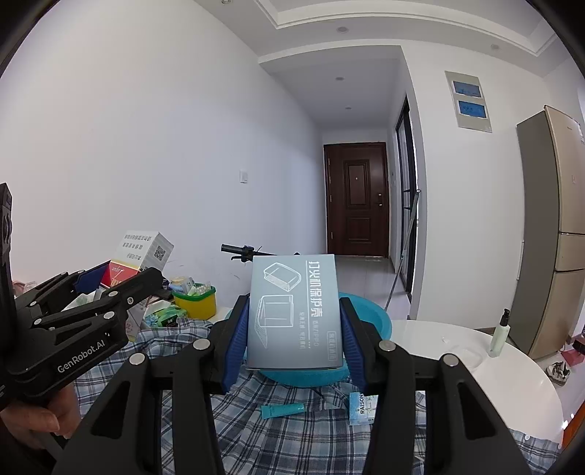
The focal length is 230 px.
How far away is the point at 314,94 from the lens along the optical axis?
2361 millimetres

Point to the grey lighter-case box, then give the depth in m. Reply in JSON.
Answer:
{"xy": [296, 311], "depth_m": 0.108}

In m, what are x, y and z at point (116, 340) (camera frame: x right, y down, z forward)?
(-0.088, 0.049, 0.080)

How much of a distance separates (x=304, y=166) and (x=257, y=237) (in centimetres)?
153.2

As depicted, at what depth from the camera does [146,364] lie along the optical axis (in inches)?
2.42

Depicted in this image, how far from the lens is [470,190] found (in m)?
1.188

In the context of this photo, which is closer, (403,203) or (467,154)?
(467,154)

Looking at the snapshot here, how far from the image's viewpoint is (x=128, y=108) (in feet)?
1.950

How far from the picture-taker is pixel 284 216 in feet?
7.386

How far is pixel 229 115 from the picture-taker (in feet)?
4.143

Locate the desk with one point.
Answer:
(512, 387)

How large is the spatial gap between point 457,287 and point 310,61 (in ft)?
7.361

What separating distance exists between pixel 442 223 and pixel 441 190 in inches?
8.87

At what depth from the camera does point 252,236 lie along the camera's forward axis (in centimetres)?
165.1

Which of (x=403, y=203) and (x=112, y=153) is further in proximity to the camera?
(x=403, y=203)

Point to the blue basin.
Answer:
(369, 318)

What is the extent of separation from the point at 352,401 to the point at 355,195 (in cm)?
407.3

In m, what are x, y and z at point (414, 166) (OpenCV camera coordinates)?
(1.358, -0.871, 2.126)

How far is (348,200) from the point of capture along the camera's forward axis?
4.085m
